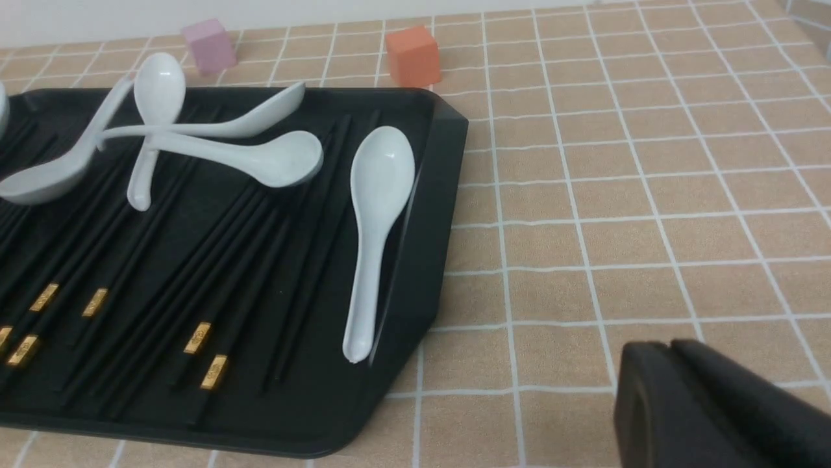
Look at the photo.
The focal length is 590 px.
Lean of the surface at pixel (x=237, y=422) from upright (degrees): 90
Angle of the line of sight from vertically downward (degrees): 46
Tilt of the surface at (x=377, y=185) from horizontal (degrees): 26
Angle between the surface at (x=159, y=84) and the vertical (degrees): 64
